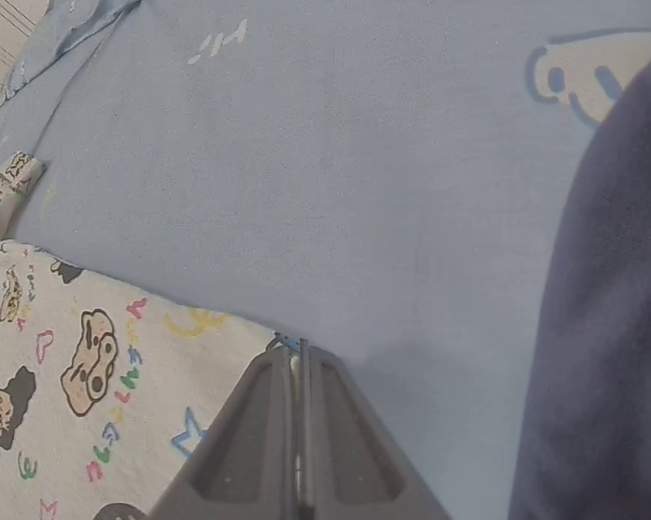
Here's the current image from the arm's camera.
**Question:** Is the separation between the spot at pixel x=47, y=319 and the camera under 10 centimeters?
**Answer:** No.

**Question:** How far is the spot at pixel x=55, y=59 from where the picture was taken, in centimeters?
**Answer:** Around 58.7 centimeters.

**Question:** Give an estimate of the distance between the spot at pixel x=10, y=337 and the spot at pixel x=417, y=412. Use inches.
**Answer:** Straight line: 10.4 inches.

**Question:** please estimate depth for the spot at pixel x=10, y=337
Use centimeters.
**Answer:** 22.1 centimeters from the camera.

